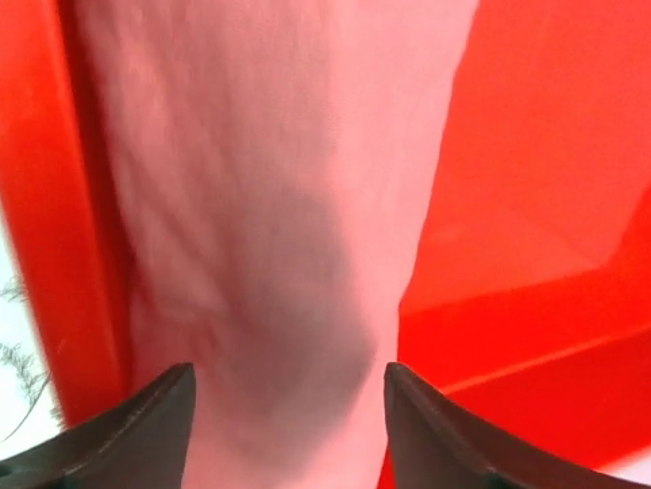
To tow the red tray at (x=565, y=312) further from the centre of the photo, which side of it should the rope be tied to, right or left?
right
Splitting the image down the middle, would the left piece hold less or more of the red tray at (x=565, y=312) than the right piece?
less
